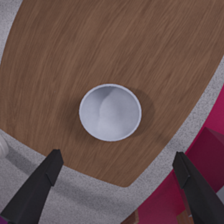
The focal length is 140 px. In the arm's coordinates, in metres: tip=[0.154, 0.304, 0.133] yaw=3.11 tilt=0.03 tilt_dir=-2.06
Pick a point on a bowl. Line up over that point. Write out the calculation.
Bowl: pixel (110, 112)
Spot straight below the gripper: (117, 108)
Error right in the picture ~ -0.013 m
Error up in the picture ~ -0.008 m
Picture right, in the arm's axes = (cos(yaw), sin(yaw)) = (cos(3.11), sin(3.11)) = (-1.000, 0.032)
Picture up, in the arm's axes = (-sin(yaw), cos(yaw)) = (-0.032, -1.000)
Move = error right * picture right + error up * picture up = -0.013 * (-1.000, 0.032) + (-0.008) * (-0.032, -1.000) = (0.013, 0.008) m
Target = tip + move = (0.154, 0.304) + (0.013, 0.008) = (0.167, 0.312) m
Length of the move = sqrt(0.013**2 + 0.008**2) = 0.015 m
Lined up to begin with (within 0.02 m)? 0.015 < 0.02, so yes
